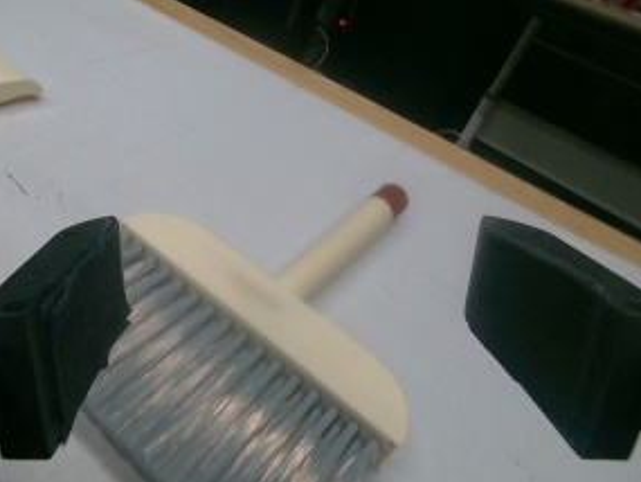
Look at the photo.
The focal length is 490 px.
[request] Is point (509,125) more than 1 metre from where the picture was taken?
[reply] Yes
[request] How far is point (495,390) from me, looking through this camera?
[reply] 0.26 metres
[request] Please tell me the depth of point (282,19) as seen from the camera.
[reply] 1.56 metres
[request] Point (430,64) — depth?
[reply] 1.78 metres
[request] Is it more than 3.4 metres from the camera to point (493,136)?
[reply] No
[request] What distance separates point (336,161) from the camera?
[reply] 0.39 metres
[request] how far away is point (446,84) from the camera in this shot
[reply] 1.75 metres
[request] Checking: how far is point (509,125) from point (336,161)?
[reply] 1.42 metres
